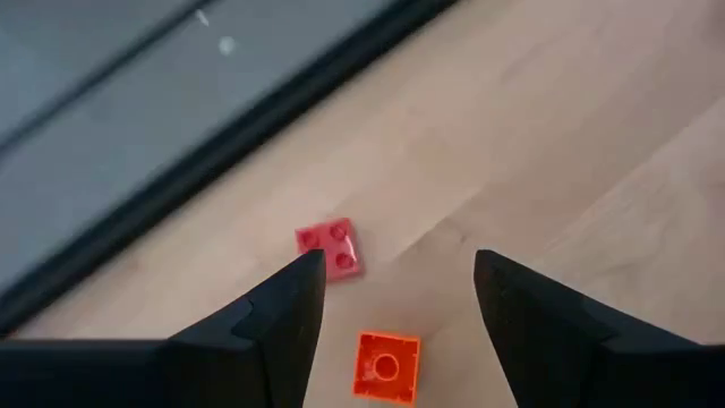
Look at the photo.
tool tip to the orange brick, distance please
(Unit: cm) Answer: 9.9 cm.
